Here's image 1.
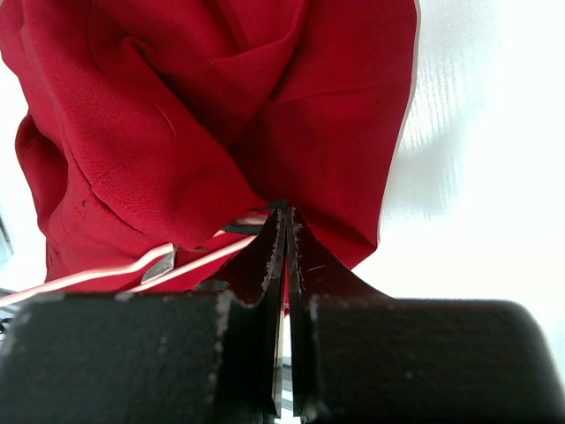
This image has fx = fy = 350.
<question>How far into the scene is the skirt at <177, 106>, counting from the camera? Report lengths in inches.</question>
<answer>roughly 6 inches</answer>
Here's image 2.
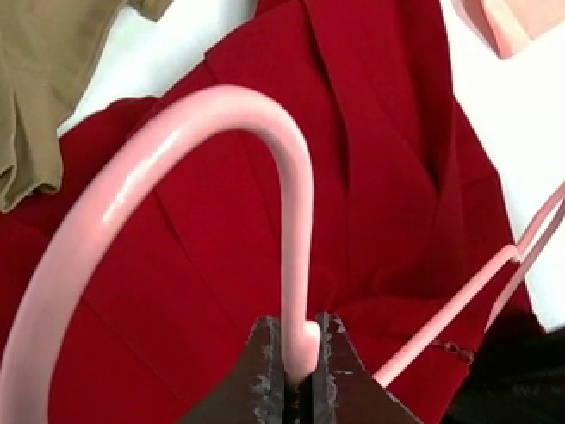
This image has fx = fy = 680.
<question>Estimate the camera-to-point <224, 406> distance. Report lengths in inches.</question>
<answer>roughly 4 inches</answer>
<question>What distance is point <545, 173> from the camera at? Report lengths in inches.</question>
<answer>roughly 17 inches</answer>
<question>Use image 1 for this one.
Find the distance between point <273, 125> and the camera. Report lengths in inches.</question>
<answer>roughly 8 inches</answer>
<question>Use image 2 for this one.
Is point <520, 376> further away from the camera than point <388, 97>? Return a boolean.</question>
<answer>false</answer>
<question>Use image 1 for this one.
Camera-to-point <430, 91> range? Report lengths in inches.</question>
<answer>roughly 6 inches</answer>
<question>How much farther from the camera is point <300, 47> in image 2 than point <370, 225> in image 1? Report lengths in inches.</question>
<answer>6 inches</answer>
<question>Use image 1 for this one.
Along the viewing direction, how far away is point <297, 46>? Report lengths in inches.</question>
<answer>roughly 7 inches</answer>
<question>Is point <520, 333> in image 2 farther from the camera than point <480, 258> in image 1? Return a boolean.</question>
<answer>true</answer>
